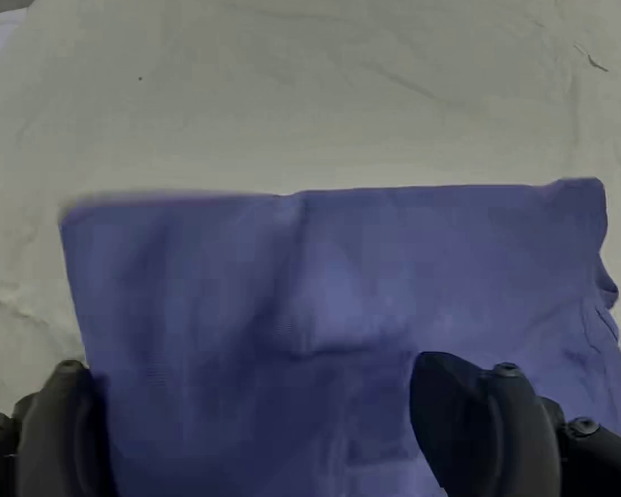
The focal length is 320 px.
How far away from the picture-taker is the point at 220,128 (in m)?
0.16

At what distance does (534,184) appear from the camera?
7.47 inches

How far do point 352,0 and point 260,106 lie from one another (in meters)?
0.12

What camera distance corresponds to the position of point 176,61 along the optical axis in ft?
0.52

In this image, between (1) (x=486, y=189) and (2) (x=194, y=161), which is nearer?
(2) (x=194, y=161)

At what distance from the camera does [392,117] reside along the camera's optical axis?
176mm

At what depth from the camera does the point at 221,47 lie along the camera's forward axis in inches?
6.51

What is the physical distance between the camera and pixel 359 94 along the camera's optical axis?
0.17m

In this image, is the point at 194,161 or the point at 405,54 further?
the point at 405,54

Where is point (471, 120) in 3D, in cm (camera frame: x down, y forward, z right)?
(-8.3, 18.6, 11.1)

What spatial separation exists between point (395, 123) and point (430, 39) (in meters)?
0.09

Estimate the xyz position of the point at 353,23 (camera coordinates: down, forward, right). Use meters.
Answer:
(-0.155, 0.184, 0.032)

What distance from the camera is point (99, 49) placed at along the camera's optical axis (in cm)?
15.2

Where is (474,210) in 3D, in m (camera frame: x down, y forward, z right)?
(-0.021, 0.181, 0.102)

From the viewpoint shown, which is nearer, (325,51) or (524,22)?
(325,51)

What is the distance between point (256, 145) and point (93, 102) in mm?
107

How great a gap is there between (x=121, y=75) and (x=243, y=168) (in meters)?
0.10

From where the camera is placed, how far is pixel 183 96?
157 millimetres

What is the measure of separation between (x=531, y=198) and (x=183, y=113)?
0.23 m

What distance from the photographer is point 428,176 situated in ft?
0.57

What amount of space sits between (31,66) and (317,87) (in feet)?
0.69
